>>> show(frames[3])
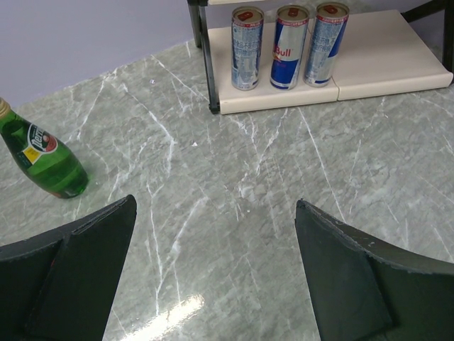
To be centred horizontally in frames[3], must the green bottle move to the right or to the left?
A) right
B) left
A

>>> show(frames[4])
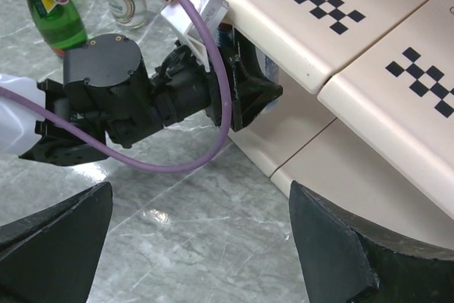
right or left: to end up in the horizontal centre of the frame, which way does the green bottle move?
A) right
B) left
A

